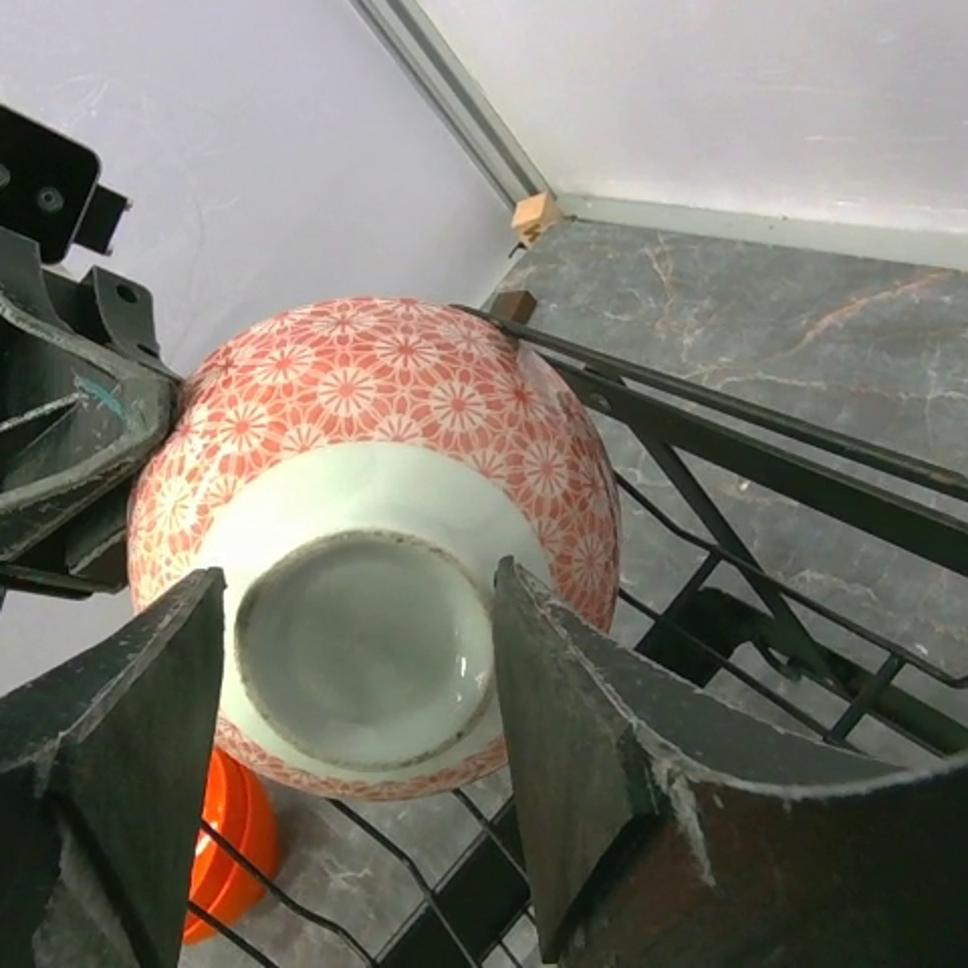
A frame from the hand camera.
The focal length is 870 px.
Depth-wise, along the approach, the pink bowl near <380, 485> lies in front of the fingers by 15 mm.
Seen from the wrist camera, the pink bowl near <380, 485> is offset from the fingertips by 4 mm to the right.
